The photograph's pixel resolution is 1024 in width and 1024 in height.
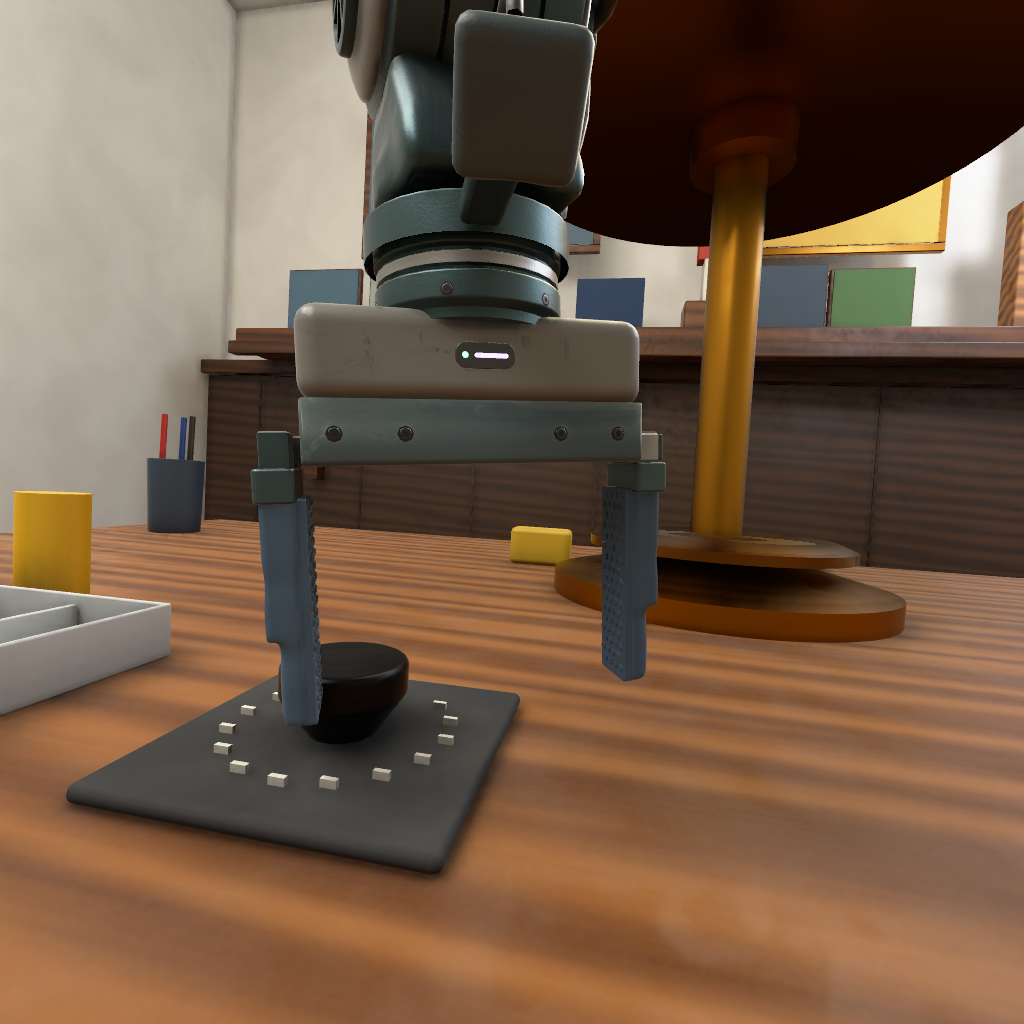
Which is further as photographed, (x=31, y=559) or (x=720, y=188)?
(x=720, y=188)

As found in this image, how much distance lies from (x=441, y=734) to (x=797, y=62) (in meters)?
0.649

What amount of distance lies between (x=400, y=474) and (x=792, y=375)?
156.5 cm

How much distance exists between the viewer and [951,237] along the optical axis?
1.966 meters

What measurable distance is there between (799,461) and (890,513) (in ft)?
1.184

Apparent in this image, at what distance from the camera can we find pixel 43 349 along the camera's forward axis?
1.752 m

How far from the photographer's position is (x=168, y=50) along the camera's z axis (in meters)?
2.142

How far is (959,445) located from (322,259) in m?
2.655

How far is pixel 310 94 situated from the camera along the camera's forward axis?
7.957 ft

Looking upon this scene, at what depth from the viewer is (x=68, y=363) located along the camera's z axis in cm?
183.3

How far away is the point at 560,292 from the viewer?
7.352 ft

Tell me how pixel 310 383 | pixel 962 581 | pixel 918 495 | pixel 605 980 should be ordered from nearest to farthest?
pixel 605 980 → pixel 310 383 → pixel 962 581 → pixel 918 495

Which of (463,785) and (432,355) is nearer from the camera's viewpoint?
(432,355)

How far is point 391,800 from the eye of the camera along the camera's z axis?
0.177m

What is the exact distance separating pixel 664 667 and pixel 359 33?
0.344m

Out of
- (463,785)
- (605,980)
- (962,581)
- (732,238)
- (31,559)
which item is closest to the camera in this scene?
(605,980)

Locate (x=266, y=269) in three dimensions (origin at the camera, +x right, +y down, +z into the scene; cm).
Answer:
(-113.7, -112.4, 249.4)

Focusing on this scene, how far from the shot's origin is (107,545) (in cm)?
76.2

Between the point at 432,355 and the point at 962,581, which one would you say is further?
the point at 962,581

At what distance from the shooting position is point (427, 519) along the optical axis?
2278mm

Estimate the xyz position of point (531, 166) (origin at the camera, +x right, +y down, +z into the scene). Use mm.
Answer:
(4, -65, 101)

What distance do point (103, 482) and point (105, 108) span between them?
132.3 centimetres

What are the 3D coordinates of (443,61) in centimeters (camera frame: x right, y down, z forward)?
(-2.0, -13.4, 16.0)
